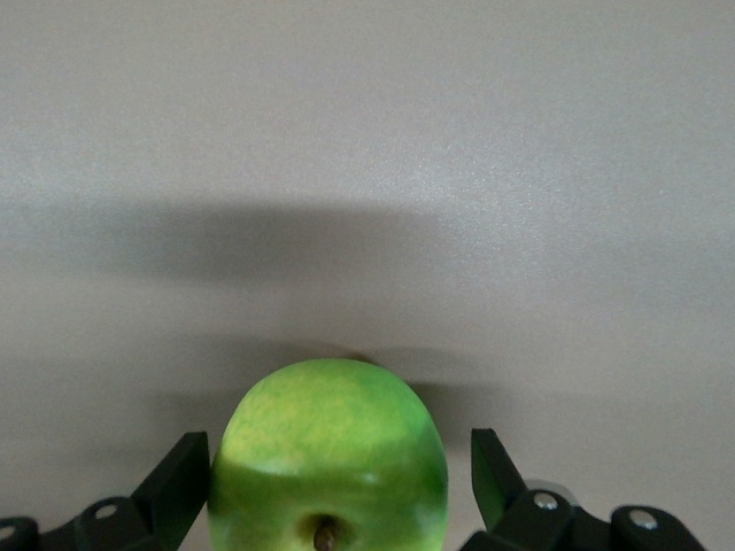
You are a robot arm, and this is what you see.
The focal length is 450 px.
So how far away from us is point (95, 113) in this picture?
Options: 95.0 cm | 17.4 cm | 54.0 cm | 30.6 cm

17.4 cm

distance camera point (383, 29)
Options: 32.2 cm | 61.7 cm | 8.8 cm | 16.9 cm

16.9 cm

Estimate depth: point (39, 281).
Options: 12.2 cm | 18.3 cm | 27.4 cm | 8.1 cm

18.3 cm

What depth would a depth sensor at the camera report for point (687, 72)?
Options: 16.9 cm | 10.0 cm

16.9 cm

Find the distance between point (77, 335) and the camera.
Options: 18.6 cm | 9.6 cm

18.6 cm

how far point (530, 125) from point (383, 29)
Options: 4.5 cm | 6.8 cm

6.8 cm

